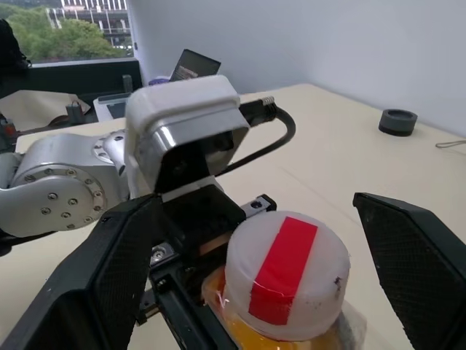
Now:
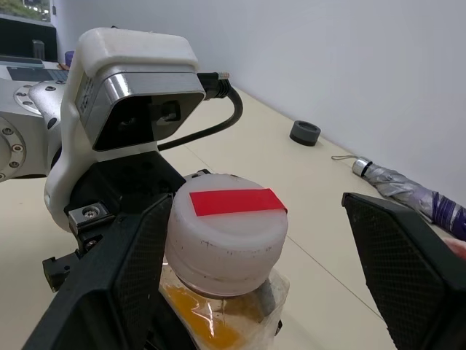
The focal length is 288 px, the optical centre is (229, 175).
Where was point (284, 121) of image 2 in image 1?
[370, 112]
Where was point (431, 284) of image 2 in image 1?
on the gripper
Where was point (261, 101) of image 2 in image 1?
[340, 94]
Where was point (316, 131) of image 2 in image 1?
[411, 118]
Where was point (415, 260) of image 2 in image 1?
on the gripper
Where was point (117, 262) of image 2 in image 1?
on the gripper
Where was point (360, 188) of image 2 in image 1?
out of view
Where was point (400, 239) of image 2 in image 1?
on the gripper
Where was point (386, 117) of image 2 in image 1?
out of view
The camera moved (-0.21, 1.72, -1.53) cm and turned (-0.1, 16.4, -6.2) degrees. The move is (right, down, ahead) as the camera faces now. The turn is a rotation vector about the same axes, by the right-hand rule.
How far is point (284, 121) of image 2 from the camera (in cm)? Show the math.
Same point in image 1: (370, 112)
Lens distortion: small
Without the rotation = (370, 112) rotated by (0.1, -16.4, 6.2) degrees = (284, 127)
Parallax in y = 127 - 121 = 6 px, too small to triangulate
Estimated depth ~ 73.5 cm
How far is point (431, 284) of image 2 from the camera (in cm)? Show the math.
Same point in image 1: it moves with the camera, so can't triangulate
Estimated depth ~ 6.1 cm
